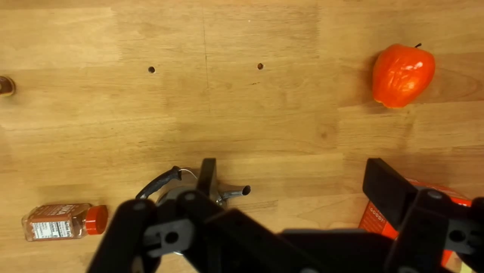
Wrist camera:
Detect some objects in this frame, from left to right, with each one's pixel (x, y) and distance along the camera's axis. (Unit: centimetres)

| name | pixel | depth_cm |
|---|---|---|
| spice bottle | [7, 85] | 38.3 |
| spice bottle | [52, 222] | 41.1 |
| silver metal kettle | [174, 182] | 45.1 |
| red box | [372, 220] | 47.0 |

